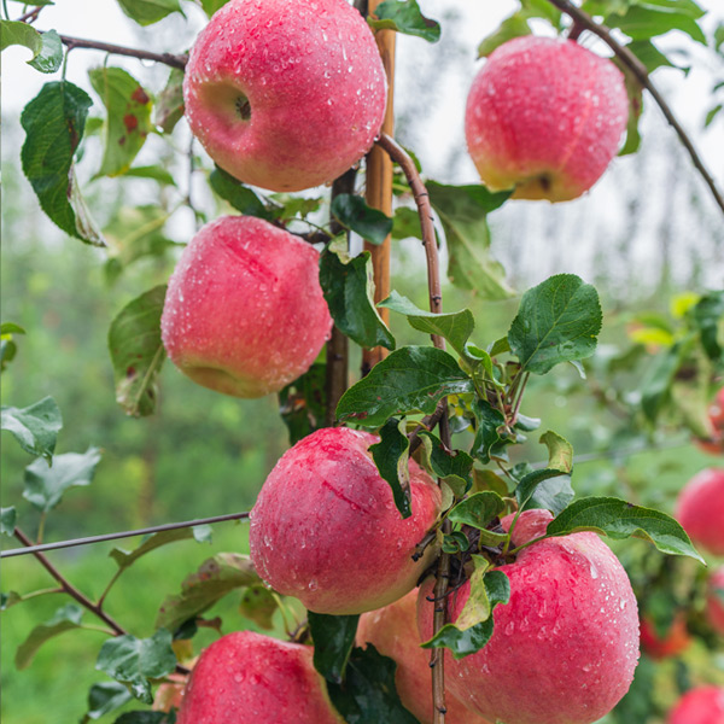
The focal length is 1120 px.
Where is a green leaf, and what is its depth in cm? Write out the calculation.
Pixel: (57, 156)
Endpoints: (48, 83), (69, 234)
Size in the image = sqrt((69 - 48)^2 + (234 - 83)^2) = 152 px
Real size ≈ 6.8 cm
Depth = focal length * real size / size in the image = 1120 * 6.8 / 152 = 50.1 cm
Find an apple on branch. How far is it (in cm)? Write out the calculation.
Pixel: (245, 308)
Endpoints: (235, 395), (255, 219)
Size in the image = sqrt((255 - 235)^2 + (395 - 219)^2) = 177 px
Real size ≈ 8.4 cm
Depth = focal length * real size / size in the image = 1120 * 8.4 / 177 = 53.2 cm
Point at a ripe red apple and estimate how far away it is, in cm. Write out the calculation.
Pixel: (339, 526)
Endpoints: (272, 471), (412, 587)
Size in the image = sqrt((412 - 272)^2 + (587 - 471)^2) = 182 px
Real size ≈ 7.3 cm
Depth = focal length * real size / size in the image = 1120 * 7.3 / 182 = 44.9 cm
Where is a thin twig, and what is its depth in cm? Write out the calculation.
Pixel: (124, 51)
Endpoints: (60, 39), (186, 62)
Size in the image = sqrt((186 - 60)^2 + (62 - 39)^2) = 128 px
Real size ≈ 6.0 cm
Depth = focal length * real size / size in the image = 1120 * 6.0 / 128 = 52.5 cm
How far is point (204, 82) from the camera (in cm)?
48.5
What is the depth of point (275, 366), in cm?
53.9
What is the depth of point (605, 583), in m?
0.444
